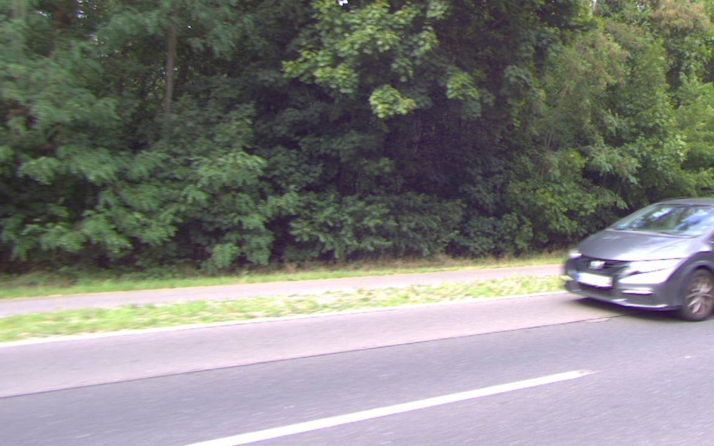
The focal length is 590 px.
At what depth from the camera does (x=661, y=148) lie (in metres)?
16.7

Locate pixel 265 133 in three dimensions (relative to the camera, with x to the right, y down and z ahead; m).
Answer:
(-2.30, -2.20, 15.14)

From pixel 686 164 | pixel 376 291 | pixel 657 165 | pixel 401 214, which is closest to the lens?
pixel 376 291

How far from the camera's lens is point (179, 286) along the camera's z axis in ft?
32.2

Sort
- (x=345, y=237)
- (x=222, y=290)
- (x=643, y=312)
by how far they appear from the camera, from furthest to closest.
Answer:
(x=345, y=237) → (x=222, y=290) → (x=643, y=312)

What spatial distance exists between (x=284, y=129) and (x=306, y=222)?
2.39 meters

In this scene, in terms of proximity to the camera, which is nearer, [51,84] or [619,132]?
[51,84]

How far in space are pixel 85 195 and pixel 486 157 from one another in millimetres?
10676

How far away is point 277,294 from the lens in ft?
27.9

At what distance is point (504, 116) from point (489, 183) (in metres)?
3.16

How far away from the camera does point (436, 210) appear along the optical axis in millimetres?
15491

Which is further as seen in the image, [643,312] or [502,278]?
[502,278]

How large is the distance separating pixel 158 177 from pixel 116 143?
1316mm

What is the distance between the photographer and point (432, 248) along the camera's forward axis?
52.0 feet

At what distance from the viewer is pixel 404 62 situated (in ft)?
38.3

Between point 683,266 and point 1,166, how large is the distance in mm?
11556

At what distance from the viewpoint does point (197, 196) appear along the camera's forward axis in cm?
1233

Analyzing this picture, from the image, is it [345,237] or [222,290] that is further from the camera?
[345,237]

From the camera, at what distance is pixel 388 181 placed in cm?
1547

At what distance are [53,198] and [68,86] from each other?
9.50 feet

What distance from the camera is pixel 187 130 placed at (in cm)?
1367

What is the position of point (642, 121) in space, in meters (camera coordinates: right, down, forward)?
(8.91, -3.02, 17.43)

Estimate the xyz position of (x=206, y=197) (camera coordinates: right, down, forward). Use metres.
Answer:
(-3.38, -0.57, 13.73)
